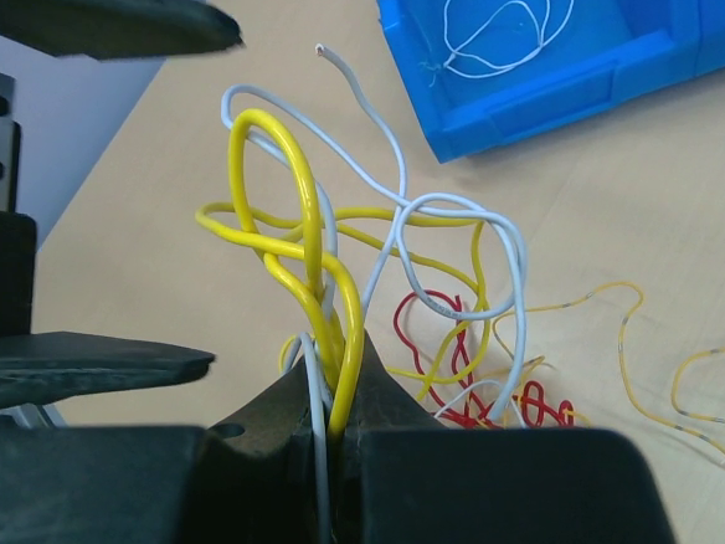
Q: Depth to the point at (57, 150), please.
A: 59.1 cm
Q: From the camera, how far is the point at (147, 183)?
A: 52.0 cm
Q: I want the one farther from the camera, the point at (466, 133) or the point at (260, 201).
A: The point at (260, 201)
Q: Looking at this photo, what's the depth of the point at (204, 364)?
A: 12.4 cm
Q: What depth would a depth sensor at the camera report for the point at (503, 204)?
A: 32.6 cm
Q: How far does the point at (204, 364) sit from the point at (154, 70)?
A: 61.8 cm
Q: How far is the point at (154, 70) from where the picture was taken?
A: 62.5 cm
